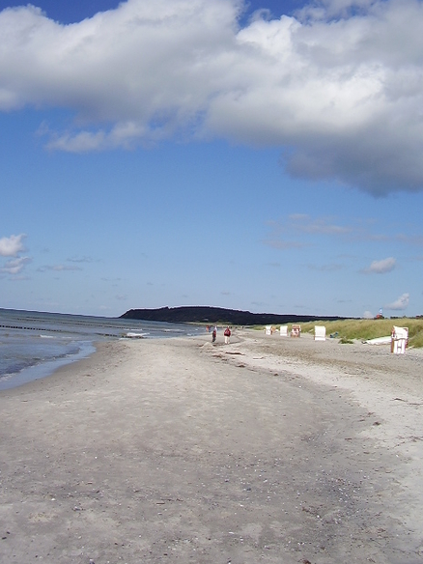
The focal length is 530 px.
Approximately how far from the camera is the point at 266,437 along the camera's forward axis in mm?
9668

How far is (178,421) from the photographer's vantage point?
10614mm

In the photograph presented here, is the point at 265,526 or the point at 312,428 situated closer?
the point at 265,526

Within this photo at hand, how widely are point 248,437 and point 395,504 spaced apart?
141 inches

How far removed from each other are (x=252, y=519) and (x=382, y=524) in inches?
55.4

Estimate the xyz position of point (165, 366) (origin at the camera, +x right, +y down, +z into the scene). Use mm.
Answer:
(-1830, 3381, 21142)

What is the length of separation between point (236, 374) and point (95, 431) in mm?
9893

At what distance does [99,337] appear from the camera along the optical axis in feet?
178

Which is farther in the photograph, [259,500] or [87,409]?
[87,409]

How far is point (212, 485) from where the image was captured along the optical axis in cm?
700

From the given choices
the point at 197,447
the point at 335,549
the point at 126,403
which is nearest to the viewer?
the point at 335,549

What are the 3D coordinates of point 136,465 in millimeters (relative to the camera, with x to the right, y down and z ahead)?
(-1101, 2695, 7790)

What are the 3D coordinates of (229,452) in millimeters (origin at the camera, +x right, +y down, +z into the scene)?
(291, 2779, 8621)

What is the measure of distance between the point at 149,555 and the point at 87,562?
0.56 m

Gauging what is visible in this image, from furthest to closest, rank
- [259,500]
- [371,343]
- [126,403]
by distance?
[371,343] > [126,403] > [259,500]

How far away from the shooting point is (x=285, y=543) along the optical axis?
5.28 m

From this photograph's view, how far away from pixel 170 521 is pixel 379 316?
74578 millimetres

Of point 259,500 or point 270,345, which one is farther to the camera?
point 270,345

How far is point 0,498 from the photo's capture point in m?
6.24

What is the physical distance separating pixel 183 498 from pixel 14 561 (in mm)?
2215

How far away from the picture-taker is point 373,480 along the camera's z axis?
23.6 feet

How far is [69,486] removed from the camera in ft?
22.2

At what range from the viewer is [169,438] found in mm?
9309
